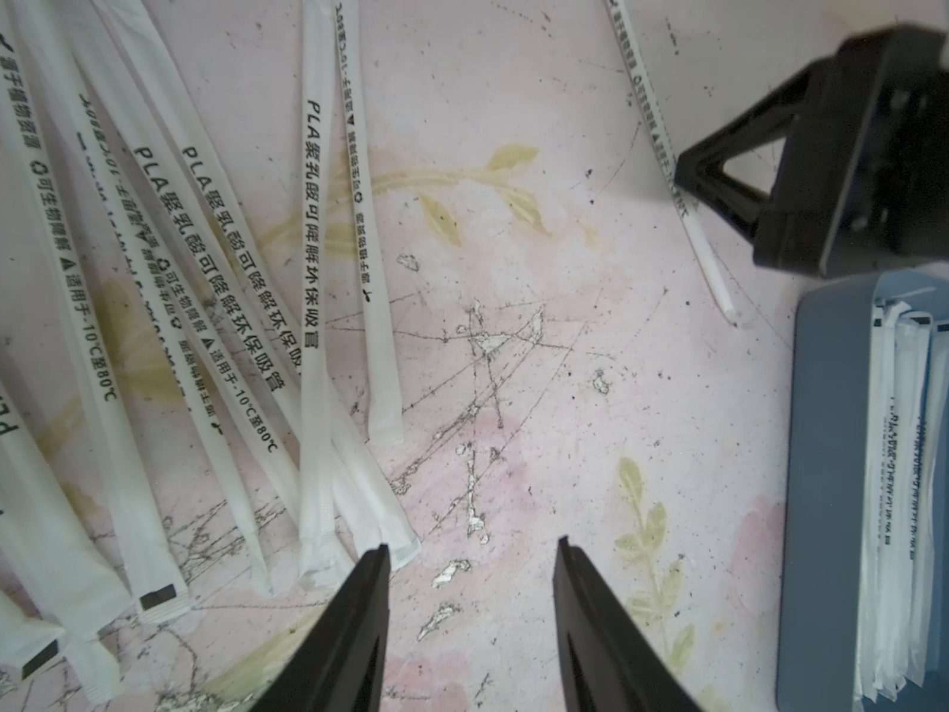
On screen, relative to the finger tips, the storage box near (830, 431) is higher.
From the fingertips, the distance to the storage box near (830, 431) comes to 0.242 meters.
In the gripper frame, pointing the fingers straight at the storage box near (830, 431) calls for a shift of 0.203 meters to the right and 0.054 meters down.
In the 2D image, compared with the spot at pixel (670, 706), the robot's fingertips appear higher.
